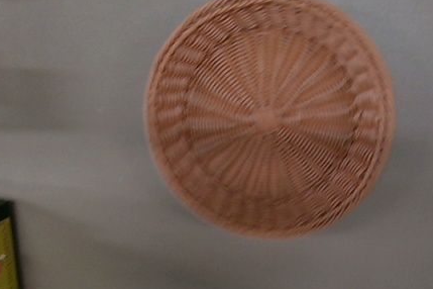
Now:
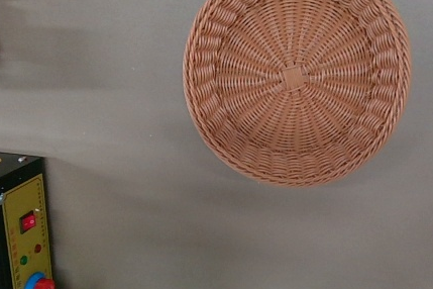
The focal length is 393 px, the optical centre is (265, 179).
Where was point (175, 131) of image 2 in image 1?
[145, 175]
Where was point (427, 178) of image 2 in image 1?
[421, 227]
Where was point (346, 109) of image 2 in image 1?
[326, 153]
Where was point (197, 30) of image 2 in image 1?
[158, 71]
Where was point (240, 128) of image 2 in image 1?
[211, 174]
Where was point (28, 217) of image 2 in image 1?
out of view
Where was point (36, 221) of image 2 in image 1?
[1, 269]
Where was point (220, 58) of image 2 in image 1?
[188, 99]
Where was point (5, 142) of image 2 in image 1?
out of view
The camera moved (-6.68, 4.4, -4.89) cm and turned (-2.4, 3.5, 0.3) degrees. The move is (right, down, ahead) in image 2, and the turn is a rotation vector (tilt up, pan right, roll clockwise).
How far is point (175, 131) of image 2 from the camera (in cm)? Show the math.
Same point in image 1: (145, 175)
Lens distortion: small
With the camera's turn undone = (145, 175) rotated by (2.4, -3.5, -0.3) degrees = (118, 159)
Parallax in x = 118 - 175 = -57 px
Pixels from centre = 118 - 265 = -147 px
Depth = (focal length * move right - pixels from centre * move ahead) / parallax = (393 * (-6.68) - (-147) * (-4.89)) / (-57) = (-2625.24 - 718.83) / (-57) = -3344.07 / (-57) = 58.7 cm
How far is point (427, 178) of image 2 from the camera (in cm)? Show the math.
Same point in image 1: (421, 227)
Lens distortion: small
With the camera's turn undone = (421, 227) rotated by (2.4, -3.5, -0.3) degrees = (393, 209)
Parallax in x = 393 - 427 = -34 px
Pixels from centre = 393 - 265 = 128 px
Depth = (focal length * move right - pixels from centre * move ahead) / parallax = (393 * (-6.68) - 128 * (-4.89)) / (-34) = (-2625.24 - (-625.92)) / (-34) = -1999.32 / (-34) = 58.8 cm
